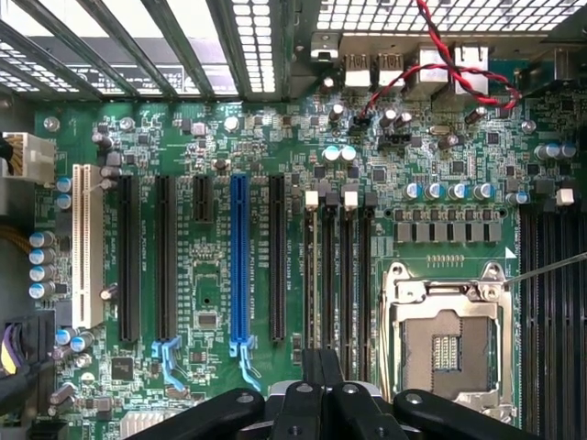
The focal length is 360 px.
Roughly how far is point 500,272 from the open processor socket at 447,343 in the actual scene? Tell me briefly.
Somewhere around 0.051m.
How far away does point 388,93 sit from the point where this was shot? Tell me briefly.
0.204m from the camera.
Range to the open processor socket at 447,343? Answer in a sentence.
That's 0.203m.
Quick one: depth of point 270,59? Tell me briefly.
0.154m.
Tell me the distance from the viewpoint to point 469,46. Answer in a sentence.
I'd say 0.176m.
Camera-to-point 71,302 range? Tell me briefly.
Estimated at 0.186m.
